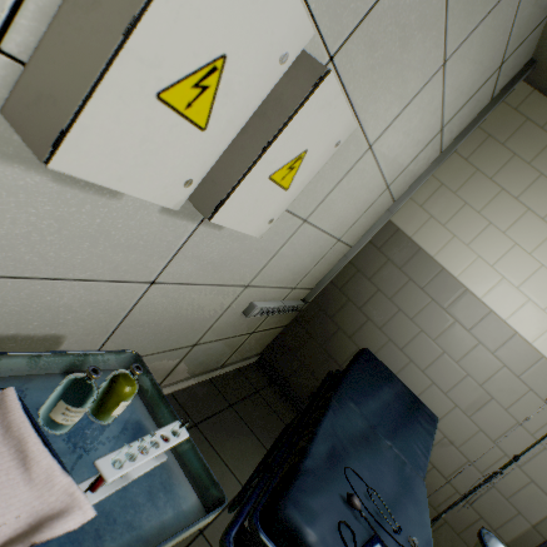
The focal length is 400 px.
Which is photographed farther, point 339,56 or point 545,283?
point 545,283

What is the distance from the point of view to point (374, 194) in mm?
2713

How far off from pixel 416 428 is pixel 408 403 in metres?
0.20

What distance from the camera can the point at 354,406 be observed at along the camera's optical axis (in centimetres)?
244

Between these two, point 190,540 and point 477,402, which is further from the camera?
point 477,402

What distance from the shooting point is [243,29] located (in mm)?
752

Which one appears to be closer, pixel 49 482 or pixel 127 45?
pixel 127 45

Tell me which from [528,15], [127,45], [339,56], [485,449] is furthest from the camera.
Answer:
[485,449]

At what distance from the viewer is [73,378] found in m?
1.06

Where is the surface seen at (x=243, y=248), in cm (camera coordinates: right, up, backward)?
(-14, 11, -186)

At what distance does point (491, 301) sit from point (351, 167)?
196 cm

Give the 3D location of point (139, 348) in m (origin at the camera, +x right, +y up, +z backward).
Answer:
(-0.63, -0.35, -1.85)

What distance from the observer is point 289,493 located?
132cm

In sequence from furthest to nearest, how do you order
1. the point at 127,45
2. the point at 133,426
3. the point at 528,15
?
the point at 528,15 → the point at 133,426 → the point at 127,45

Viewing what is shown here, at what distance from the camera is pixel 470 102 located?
2.69 meters

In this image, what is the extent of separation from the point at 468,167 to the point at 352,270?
1270 mm

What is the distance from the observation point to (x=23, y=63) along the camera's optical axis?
2.27ft

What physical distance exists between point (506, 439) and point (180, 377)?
2597mm

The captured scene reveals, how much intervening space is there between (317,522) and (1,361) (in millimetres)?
1074

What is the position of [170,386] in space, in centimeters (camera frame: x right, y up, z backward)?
(-67, -74, -256)

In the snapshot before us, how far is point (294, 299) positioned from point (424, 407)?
1271 mm

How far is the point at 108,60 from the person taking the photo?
63 centimetres

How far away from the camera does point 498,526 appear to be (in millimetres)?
3118
